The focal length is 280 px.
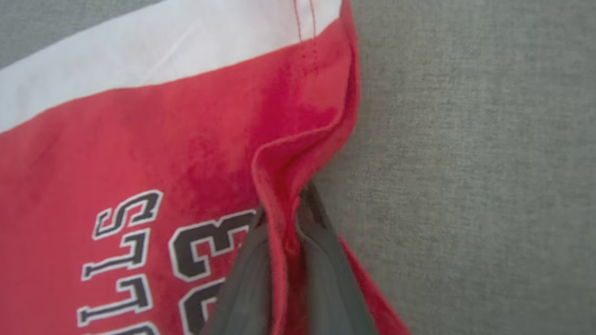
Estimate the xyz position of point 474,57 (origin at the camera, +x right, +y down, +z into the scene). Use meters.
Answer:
(0.058, -0.036, 0.091)

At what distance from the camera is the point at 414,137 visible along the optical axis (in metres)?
0.092

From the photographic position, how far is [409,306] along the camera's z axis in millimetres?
86

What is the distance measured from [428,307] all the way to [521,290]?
0.027 m

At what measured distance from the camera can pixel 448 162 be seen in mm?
88

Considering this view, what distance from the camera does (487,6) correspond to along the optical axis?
0.093 m

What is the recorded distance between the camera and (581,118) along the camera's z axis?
82 mm

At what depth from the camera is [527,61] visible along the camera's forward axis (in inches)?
3.45

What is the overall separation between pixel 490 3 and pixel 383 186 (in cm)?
7.1

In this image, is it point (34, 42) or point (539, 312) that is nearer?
point (539, 312)

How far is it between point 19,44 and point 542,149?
234 millimetres

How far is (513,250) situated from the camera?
0.266 ft

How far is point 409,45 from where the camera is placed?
97 mm

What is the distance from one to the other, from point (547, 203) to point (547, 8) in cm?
6.3

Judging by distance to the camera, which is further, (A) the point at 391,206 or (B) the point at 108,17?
(B) the point at 108,17

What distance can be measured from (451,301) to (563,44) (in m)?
0.088

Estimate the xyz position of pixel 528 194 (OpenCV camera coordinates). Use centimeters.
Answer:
(6.9, 0.8, 8.2)

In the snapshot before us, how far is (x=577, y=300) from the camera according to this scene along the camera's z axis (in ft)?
0.249

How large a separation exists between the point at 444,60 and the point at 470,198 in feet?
0.150

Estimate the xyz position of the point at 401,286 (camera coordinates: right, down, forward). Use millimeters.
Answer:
(32, 38, 87)

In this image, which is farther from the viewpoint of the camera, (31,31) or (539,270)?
(31,31)
